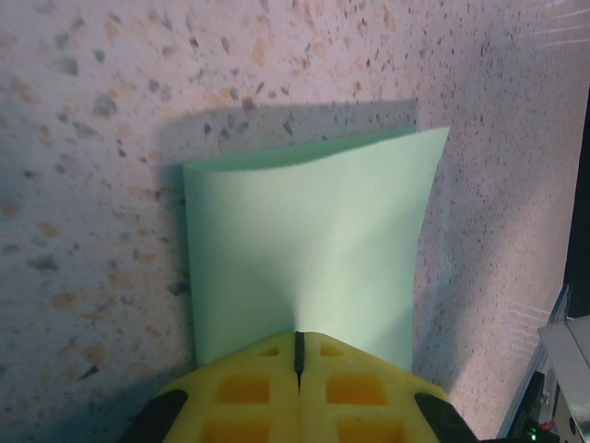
The image puts point (289, 15) at a depth of eight centimetres.
Looking through the camera, point (336, 196) is about ten centimetres away.
A string stretched from point (583, 299) to point (289, 15) would measure seventy centimetres.
The distance between the camera and point (525, 148) comes out to twenty-five centimetres.
Along the camera's viewing axis, point (583, 299) is fifty-eight centimetres out.
Of point (329, 16) and point (523, 124), the more remote from the camera is point (523, 124).
Measured from the camera, point (225, 199) is seven centimetres away.
The vector from point (523, 124) to point (329, 16) has a length of twenty-one centimetres.
